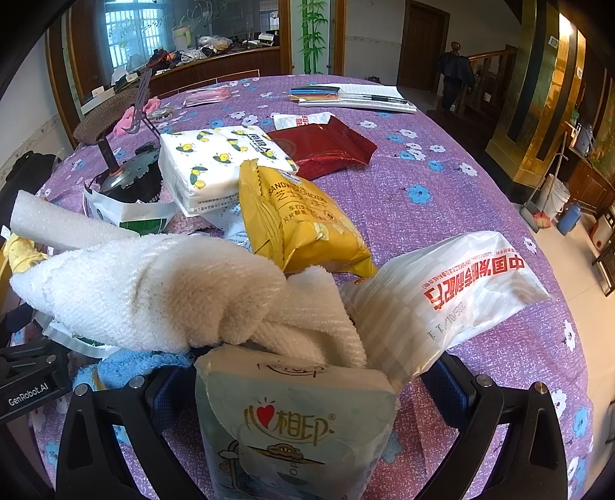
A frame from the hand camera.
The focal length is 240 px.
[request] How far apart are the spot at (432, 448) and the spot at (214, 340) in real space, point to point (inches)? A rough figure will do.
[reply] Just about 4 in.
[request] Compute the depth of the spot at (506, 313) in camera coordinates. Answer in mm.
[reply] The spot at (506, 313) sits about 88 mm away.
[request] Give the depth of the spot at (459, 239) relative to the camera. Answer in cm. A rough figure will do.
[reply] Maybe 10 cm.
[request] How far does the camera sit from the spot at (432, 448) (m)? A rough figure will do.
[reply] The spot at (432, 448) sits about 0.08 m away.
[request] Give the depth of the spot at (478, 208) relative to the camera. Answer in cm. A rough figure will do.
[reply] About 17 cm from the camera.
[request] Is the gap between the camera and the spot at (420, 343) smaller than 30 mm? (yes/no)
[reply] No
